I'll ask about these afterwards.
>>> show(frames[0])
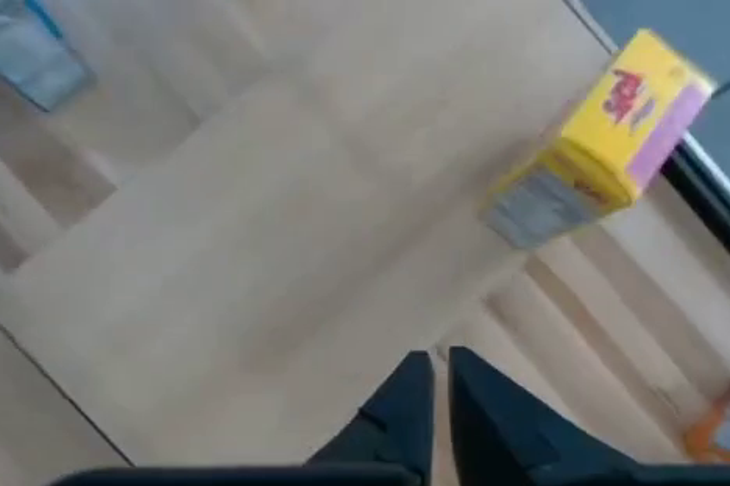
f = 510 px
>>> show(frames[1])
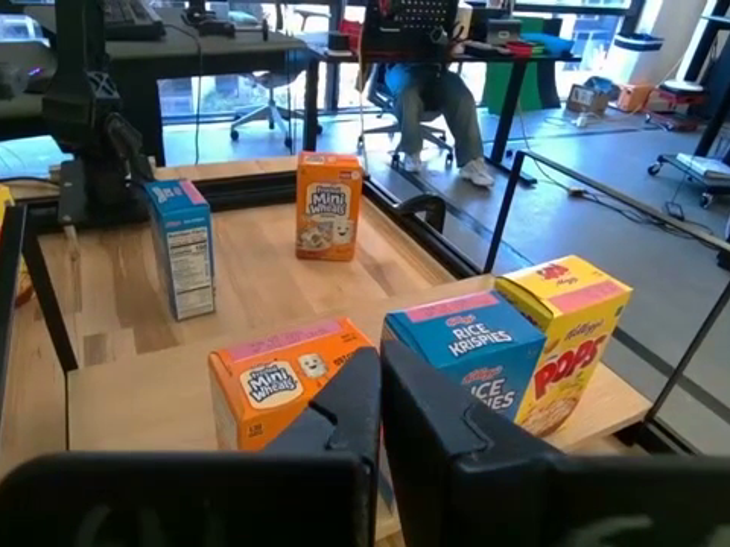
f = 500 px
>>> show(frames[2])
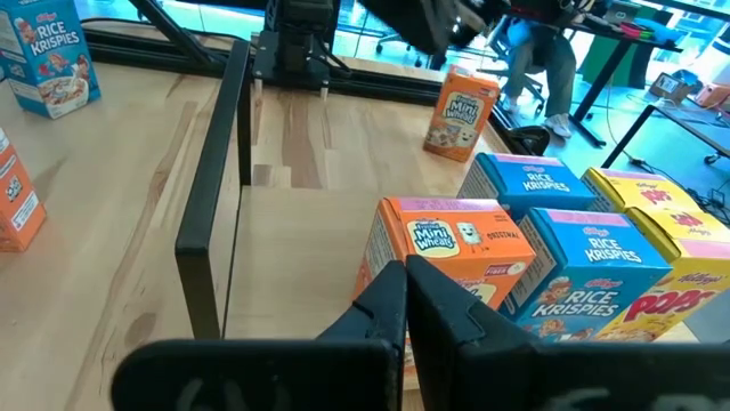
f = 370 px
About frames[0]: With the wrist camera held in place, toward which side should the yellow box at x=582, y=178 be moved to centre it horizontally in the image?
Left

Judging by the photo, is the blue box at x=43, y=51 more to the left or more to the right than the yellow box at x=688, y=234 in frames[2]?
Left

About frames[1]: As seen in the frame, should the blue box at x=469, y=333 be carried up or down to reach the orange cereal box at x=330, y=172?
Up

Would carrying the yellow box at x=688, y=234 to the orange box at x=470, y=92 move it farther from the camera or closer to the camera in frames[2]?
Farther

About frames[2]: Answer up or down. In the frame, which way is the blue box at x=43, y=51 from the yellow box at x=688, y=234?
Up

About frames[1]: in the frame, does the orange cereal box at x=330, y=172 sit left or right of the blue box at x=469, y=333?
Left

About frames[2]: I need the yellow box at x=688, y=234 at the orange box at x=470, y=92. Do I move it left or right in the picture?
Left

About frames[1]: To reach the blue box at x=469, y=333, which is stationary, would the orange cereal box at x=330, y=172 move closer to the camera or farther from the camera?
Closer

